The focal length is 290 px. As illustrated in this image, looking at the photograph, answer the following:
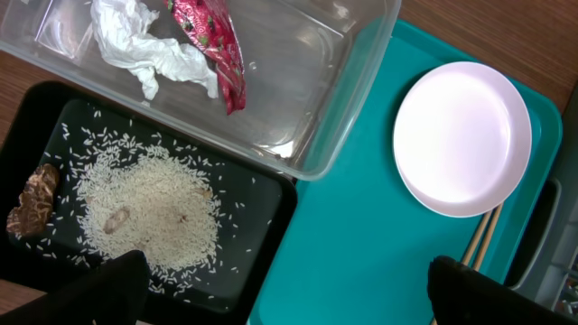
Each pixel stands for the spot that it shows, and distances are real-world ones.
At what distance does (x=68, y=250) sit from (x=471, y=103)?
0.50m

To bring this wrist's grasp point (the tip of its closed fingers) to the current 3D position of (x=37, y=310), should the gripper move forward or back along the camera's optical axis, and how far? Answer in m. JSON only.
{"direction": "back", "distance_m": 0.037}

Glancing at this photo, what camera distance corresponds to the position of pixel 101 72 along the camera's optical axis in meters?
0.30

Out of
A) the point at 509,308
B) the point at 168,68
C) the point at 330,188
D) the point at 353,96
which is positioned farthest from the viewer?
the point at 330,188

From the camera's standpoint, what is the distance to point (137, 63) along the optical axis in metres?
0.28

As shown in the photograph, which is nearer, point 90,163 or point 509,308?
point 509,308

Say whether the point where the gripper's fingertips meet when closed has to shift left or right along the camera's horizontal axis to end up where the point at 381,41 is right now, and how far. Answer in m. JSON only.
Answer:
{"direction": "right", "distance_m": 0.077}

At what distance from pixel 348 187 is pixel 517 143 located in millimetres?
232

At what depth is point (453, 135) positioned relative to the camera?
368 millimetres

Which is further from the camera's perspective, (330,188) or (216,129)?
(330,188)

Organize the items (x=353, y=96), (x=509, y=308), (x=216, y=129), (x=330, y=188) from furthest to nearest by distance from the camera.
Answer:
(x=330, y=188)
(x=216, y=129)
(x=353, y=96)
(x=509, y=308)

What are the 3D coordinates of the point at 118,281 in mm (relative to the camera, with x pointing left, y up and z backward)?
(46, -32, -78)

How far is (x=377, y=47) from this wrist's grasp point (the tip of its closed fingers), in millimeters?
211

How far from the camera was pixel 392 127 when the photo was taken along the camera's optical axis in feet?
1.17

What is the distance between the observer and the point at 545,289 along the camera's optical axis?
34.0cm

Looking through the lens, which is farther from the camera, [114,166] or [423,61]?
[423,61]

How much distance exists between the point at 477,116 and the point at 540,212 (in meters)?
0.15

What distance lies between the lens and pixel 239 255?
33.6 cm

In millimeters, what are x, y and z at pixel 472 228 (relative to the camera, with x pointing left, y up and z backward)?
(-239, -86, -382)

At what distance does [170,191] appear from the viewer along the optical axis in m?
0.32

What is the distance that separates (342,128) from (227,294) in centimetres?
23.4

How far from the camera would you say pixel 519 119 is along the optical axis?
0.37 m

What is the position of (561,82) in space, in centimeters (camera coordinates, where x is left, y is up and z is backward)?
(-36.9, 11.1, -39.7)

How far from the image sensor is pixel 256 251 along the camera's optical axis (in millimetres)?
339

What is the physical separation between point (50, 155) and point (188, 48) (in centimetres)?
18.1

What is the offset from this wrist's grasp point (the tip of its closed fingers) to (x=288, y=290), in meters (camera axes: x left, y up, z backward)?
(0.002, -0.117, -0.252)

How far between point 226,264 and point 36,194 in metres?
0.20
